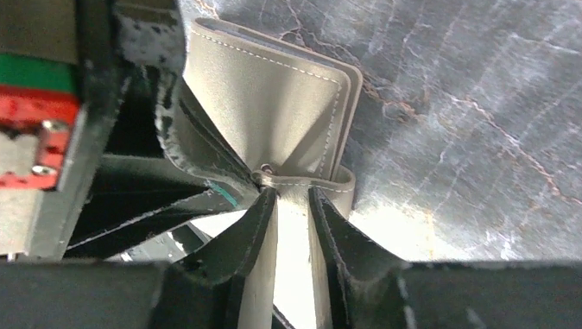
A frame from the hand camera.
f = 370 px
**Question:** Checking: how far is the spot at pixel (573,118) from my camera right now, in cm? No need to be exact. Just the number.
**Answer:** 10

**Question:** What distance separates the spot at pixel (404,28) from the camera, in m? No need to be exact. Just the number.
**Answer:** 0.12

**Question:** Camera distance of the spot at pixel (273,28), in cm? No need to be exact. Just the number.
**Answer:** 15

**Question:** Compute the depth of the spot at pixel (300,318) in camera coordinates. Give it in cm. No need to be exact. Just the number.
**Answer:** 21

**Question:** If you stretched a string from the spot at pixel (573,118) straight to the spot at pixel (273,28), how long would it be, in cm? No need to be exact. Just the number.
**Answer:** 11

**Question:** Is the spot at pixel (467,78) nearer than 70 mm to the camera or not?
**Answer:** No.

